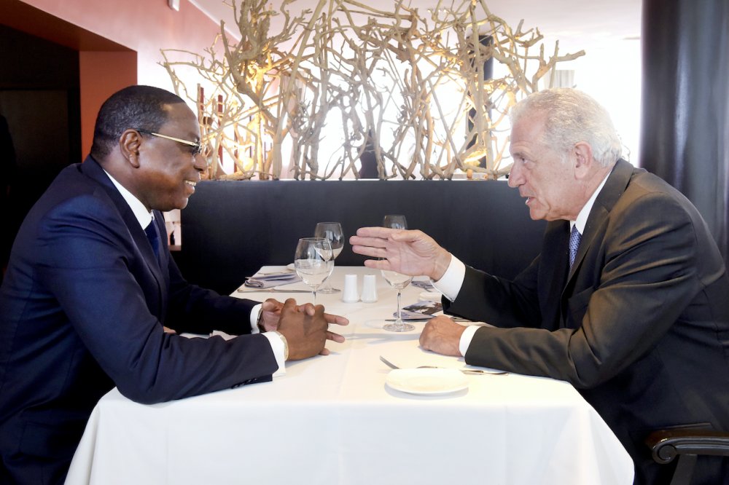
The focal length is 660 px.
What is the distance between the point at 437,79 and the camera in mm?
3510

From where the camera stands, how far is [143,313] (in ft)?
4.30

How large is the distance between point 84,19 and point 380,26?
10.6ft

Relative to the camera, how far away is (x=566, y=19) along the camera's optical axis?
970cm

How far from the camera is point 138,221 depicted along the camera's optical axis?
162 centimetres

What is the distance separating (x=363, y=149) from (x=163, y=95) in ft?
6.21

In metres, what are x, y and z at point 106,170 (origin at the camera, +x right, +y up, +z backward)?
(-0.63, 0.17, -1.61)

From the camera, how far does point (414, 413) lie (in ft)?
4.07

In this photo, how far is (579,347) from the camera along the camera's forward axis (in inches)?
57.2

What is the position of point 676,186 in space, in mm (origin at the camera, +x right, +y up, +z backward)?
(1714, 307, -3646)

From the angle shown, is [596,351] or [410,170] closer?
[596,351]

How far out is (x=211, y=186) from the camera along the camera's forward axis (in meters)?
3.47

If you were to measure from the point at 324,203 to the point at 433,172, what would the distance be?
0.60 meters

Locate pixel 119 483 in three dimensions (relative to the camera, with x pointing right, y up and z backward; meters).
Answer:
(-0.45, -0.45, -1.23)

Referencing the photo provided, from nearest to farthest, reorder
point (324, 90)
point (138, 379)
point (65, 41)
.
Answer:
1. point (138, 379)
2. point (324, 90)
3. point (65, 41)

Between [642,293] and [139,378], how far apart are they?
3.50 feet

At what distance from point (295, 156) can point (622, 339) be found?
2335mm

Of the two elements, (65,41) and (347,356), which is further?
(65,41)

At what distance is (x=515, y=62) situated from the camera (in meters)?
3.37

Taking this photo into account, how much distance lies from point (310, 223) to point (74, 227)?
6.91 ft

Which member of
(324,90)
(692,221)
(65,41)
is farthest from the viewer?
(65,41)

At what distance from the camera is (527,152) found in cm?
181

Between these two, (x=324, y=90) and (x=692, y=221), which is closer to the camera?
(x=692, y=221)
